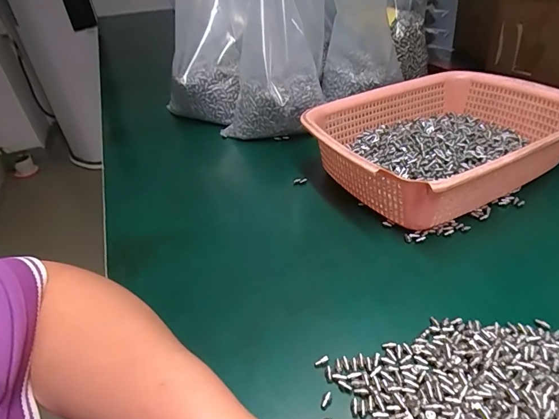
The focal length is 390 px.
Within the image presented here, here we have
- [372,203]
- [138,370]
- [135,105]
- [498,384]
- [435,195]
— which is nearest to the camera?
[138,370]

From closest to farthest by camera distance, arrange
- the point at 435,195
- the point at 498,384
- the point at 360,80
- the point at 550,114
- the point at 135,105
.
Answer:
the point at 498,384, the point at 435,195, the point at 550,114, the point at 360,80, the point at 135,105

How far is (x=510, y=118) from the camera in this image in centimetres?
49.6

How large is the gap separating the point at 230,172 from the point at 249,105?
12.0 cm

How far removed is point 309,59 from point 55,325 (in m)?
0.437

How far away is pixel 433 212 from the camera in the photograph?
1.158 feet

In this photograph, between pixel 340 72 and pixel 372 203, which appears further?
pixel 340 72

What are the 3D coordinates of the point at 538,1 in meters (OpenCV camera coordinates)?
(0.378, -0.304, 0.551)

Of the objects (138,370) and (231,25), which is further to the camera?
(231,25)

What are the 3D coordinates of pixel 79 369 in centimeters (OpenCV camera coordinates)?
(-11.4, 9.1, 22.5)

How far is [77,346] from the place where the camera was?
0.764 feet

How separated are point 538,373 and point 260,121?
429 millimetres

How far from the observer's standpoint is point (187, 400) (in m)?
0.186

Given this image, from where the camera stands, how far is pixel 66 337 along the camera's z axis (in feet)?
0.779

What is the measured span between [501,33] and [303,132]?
39.6cm

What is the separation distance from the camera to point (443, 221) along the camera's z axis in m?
0.369

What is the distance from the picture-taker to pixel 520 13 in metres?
0.589

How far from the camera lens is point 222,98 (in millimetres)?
595

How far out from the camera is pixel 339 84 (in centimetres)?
58.7

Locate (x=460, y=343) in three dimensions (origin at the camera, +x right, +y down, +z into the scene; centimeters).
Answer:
(12.8, 9.5, 26.4)

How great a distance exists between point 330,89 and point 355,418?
48.5cm

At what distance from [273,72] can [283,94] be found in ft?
0.109

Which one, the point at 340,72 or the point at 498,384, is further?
the point at 340,72
